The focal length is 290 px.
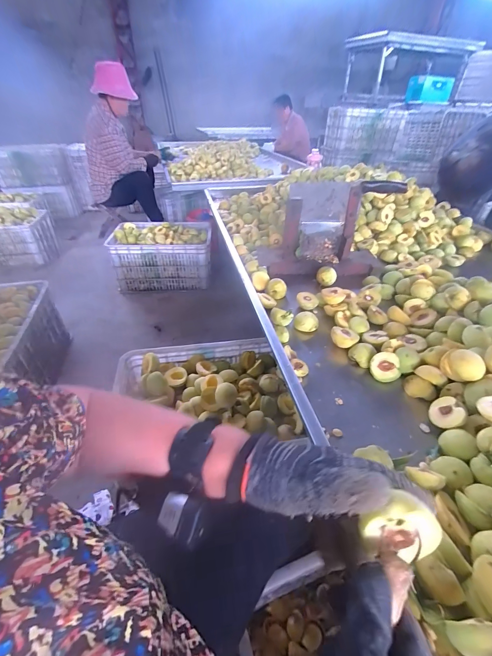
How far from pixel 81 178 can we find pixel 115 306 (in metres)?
1.452

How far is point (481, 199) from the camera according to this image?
4.471ft

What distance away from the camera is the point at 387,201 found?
119.2 centimetres

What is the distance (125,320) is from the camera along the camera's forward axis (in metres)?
1.437

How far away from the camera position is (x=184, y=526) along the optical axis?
0.802 feet

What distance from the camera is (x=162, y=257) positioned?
1434 millimetres

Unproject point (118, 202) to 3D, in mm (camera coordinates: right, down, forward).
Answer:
(-916, -905, 2093)

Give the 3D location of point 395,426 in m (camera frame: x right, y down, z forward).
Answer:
(0.273, 0.179, 0.530)

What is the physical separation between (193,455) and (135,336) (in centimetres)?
121.6

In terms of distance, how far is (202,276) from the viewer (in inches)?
61.12

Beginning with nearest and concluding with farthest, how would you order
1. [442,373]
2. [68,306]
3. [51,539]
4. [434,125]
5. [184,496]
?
[51,539] → [184,496] → [442,373] → [68,306] → [434,125]

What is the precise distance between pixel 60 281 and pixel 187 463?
1708 mm

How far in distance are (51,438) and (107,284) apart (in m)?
1.456

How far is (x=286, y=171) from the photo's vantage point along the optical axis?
6.755ft

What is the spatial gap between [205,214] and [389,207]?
1165 millimetres

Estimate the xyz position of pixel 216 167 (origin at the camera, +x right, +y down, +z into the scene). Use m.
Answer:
(-0.188, -1.022, 1.851)

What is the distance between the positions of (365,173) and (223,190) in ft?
2.392

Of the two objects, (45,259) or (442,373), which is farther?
(45,259)

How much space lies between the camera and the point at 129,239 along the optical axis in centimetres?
151.1

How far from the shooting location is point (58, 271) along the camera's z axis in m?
1.691

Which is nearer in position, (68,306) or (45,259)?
(68,306)

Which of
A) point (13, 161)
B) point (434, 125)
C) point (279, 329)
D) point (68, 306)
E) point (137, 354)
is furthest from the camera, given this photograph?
point (13, 161)

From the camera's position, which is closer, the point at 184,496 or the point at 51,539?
the point at 51,539
